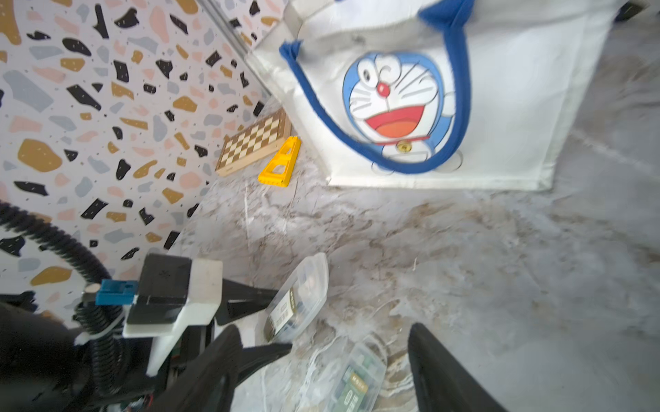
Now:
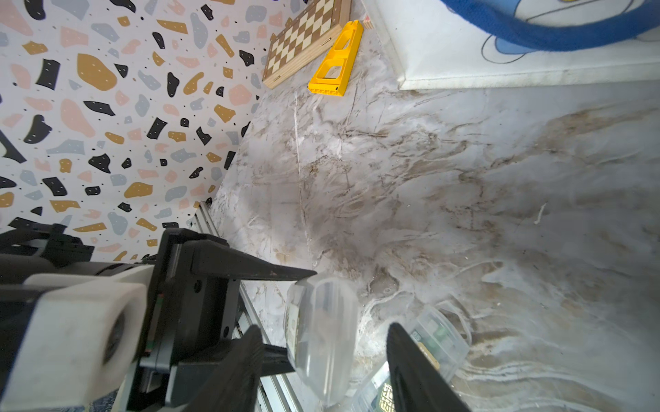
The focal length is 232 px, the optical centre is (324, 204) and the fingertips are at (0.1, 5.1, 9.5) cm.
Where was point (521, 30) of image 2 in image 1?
[385, 162]
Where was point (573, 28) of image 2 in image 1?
[407, 164]
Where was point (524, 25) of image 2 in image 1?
[386, 160]
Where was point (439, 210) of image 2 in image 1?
[359, 268]
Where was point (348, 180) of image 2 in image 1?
[292, 251]
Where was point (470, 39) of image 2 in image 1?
[364, 161]
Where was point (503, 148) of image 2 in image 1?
[391, 224]
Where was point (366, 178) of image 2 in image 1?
[307, 249]
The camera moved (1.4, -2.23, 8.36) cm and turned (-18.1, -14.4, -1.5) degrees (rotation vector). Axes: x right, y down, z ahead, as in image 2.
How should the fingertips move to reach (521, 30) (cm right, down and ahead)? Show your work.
Same point in image 1: (385, 162)
Lens distortion: small
Without the rotation = (385, 162) rotated by (18.1, 14.4, 1.5) degrees = (469, 71)
Disparity in x = 469 − 521 = -52 px
Pixels from centre = 469 − 324 = 145 px
Depth = (focal length × move right − pixels from centre × move ahead) / disparity = (232 × 1.4 − 145 × 8.36) / (-52) = (324.8 − 1212.2) / (-52) = -887.4 / (-52) = 17.1 cm
Right of the camera ≈ 14.6 cm
Down from the camera ≈ -12.1 cm
Offset = (right, down, depth) − fingertips = (14.6, -12.1, 17.1) − (0.1, 5.1, 9.5) = (14.5, -17.2, 7.6) cm
Between the fingers? no
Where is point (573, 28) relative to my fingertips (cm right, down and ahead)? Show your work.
Same point in image 1: (407, 164)
Lens distortion: small
Without the rotation = (407, 164) rotated by (18.1, 14.4, 1.5) degrees = (500, 72)
Disparity in x = 500 − 573 = -73 px
Pixels from centre = 500 − 324 = 176 px
Depth = (focal length × move right − pixels from centre × move ahead) / disparity = (232 × 1.4 − 176 × 8.36) / (-73) = (324.8 − 1471.36) / (-73) = -1146.56 / (-73) = 15.7 cm
Right of the camera ≈ 16.9 cm
Down from the camera ≈ -11.2 cm
Offset = (right, down, depth) − fingertips = (16.9, -11.2, 15.7) − (0.1, 5.1, 9.5) = (16.8, -16.3, 6.2) cm
Between the fingers? no
